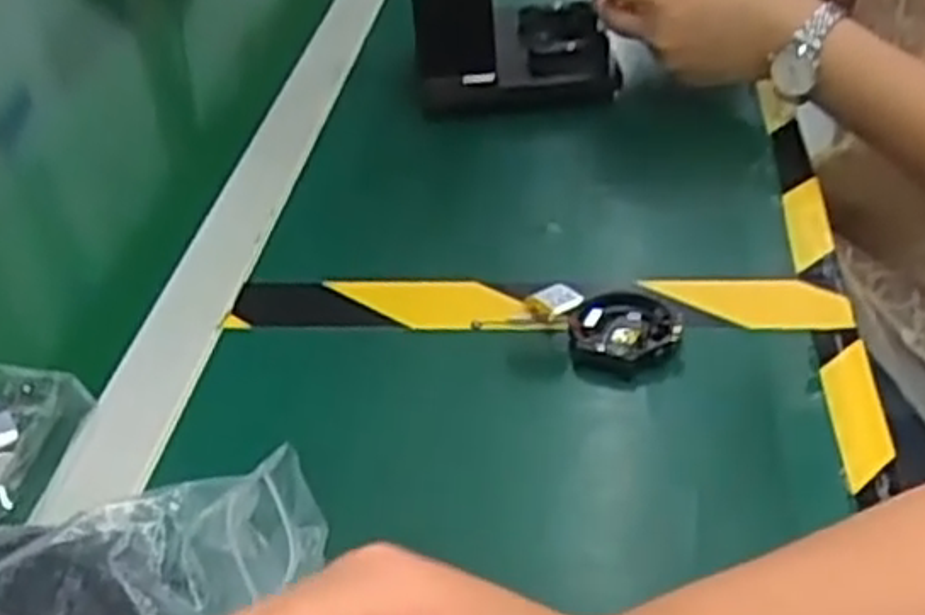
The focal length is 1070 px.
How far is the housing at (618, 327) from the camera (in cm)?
48.7
